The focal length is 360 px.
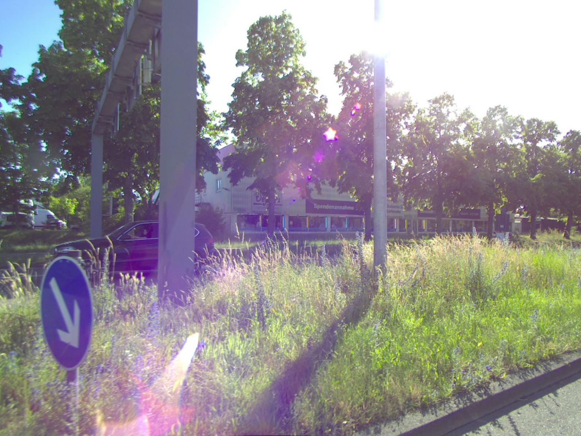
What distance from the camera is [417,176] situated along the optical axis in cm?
3672

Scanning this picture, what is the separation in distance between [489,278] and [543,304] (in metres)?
0.80

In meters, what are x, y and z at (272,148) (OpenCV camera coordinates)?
(-1.16, -4.16, 22.30)

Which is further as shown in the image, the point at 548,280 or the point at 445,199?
the point at 445,199

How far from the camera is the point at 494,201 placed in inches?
1719

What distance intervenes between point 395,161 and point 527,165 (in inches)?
1042

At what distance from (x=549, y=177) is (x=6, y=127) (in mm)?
57527

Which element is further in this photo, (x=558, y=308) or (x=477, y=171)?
(x=477, y=171)

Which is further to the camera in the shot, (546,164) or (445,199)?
(546,164)

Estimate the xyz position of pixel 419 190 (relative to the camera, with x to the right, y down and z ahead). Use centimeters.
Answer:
(1324, -273, 3736)

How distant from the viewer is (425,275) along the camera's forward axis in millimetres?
6397

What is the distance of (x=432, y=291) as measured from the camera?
5.52 metres

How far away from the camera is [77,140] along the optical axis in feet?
61.6

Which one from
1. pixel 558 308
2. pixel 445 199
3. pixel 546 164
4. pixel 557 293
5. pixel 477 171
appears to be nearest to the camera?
pixel 558 308

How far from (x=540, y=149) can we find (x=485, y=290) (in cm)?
5123

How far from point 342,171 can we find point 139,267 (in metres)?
27.3

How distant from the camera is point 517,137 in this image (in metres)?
49.0

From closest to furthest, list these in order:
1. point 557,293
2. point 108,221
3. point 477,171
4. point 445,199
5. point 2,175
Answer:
point 557,293 < point 2,175 < point 108,221 < point 477,171 < point 445,199

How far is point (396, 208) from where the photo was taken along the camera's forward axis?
4668cm

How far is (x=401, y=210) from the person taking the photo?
155 feet

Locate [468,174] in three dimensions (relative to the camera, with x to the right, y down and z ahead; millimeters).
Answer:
(16787, -3952, 34511)

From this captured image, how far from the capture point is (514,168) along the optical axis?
42.5m

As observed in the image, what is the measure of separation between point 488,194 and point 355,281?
35622mm
